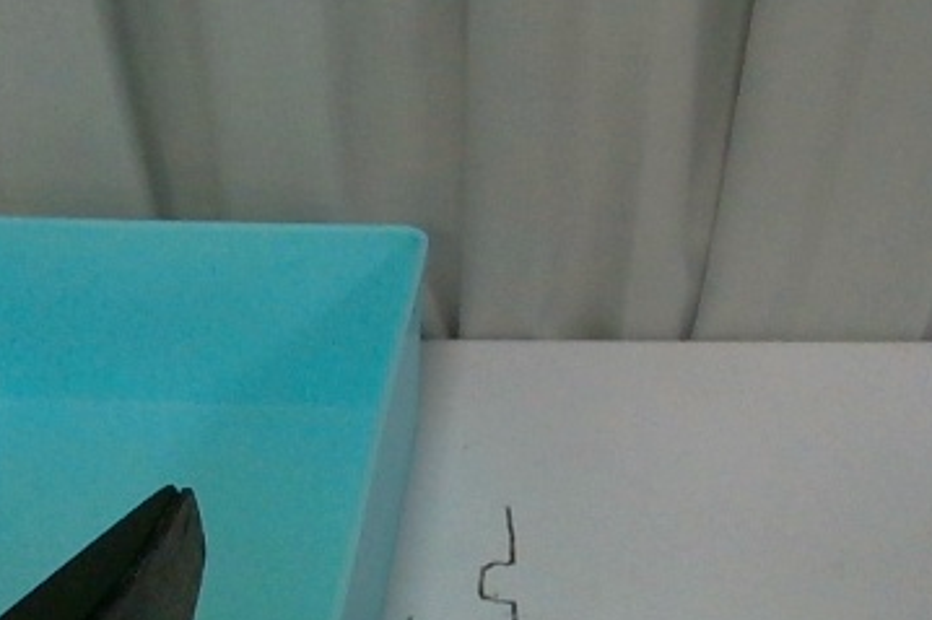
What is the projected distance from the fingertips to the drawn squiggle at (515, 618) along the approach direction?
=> 211 millimeters
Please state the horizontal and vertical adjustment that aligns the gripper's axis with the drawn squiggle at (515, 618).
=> left 7 millimeters and down 254 millimeters
